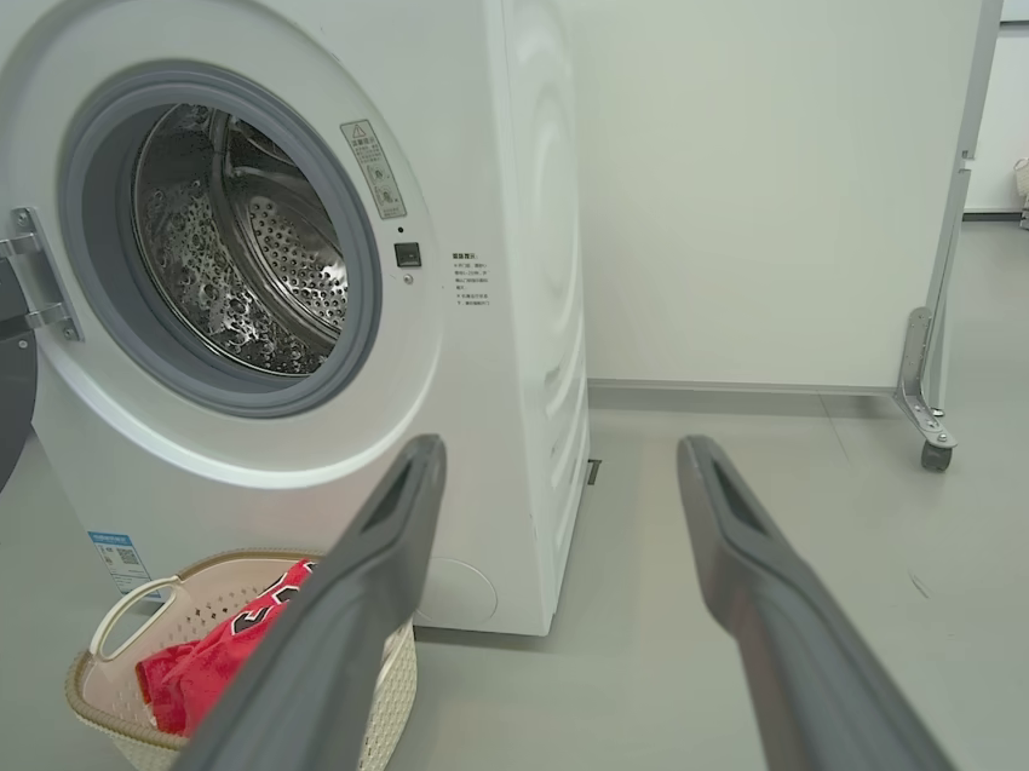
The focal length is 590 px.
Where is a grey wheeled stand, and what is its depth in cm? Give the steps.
Position in the image: (918, 334)
Edges: (907, 326), (935, 470)
Span in pixels = √((935 - 907)² + (470 - 326)²) = 147 px
Actual span ≈ 26.4 cm
Depth = focal length × actual span / span in pixels = 590 × 26.4 / 147 = 106.0 cm
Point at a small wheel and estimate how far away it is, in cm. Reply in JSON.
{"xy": [933, 455], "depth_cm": 96.8}
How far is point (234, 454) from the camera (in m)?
0.658
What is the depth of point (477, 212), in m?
0.481
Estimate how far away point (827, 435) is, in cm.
112.9
